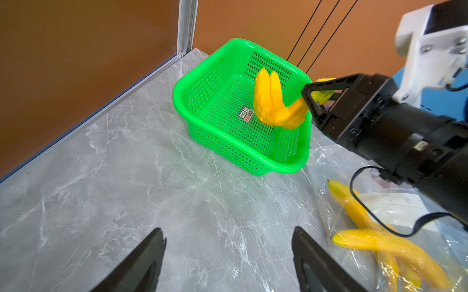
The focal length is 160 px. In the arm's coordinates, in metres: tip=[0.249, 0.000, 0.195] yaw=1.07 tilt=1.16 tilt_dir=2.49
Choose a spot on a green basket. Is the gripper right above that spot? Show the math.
Green basket: at (212, 93)
Spot straight below the gripper: (187, 261)
Offset right in the image ≈ 0.008 m
Offset up in the image ≈ 0.339 m
Image right, in the arm's axes = (cos(yaw), sin(yaw)) = (cos(1.07), sin(1.07)) = (0.480, 0.877)
Image up, in the arm's axes = (-sin(yaw), cos(yaw)) = (-0.877, 0.480)
Move = offset right × image right + offset up × image up = 0.008 × (0.480, 0.877) + 0.339 × (-0.877, 0.480) = (-0.293, 0.170) m
Goal = tip + move = (0.249, 0.000) + (-0.293, 0.170) = (-0.044, 0.170) m
Length of the move = √((-0.293)² + 0.170²) = 0.339 m
Lined up (within 0.02 m)? 0.339 ≥ 0.02, so no
